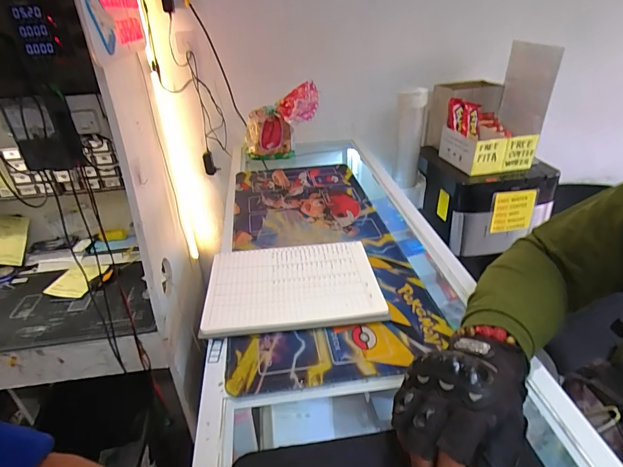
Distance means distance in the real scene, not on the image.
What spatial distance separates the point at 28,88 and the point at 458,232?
3.407 ft

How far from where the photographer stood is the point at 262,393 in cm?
44.3

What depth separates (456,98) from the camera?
108.0 cm

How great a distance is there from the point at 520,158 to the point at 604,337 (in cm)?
58.3

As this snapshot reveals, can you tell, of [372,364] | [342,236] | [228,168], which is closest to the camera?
[372,364]

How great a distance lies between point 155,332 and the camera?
2.955ft

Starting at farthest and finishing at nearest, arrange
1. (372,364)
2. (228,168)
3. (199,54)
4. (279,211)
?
(228,168)
(199,54)
(279,211)
(372,364)

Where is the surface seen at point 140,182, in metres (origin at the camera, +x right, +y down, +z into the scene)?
(-0.359, -0.107, 0.803)

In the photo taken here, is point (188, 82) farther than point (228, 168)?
No

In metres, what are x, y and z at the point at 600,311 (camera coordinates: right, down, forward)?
(0.427, 0.115, 0.574)

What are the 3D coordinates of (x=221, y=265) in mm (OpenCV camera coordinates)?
(-147, 53, 630)

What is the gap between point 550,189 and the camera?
3.379 feet

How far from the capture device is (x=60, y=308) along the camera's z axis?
0.967 m

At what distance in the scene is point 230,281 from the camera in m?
0.594

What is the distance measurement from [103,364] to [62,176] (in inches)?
18.92

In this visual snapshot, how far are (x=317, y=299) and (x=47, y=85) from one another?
641mm

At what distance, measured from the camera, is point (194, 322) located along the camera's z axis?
1.169 metres

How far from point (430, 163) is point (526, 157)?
259mm

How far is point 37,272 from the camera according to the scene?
108.4cm

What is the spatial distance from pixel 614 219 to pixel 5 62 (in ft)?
3.269

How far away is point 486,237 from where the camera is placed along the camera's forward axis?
1.055 m

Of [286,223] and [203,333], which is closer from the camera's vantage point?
[203,333]

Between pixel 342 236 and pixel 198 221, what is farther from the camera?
pixel 198 221
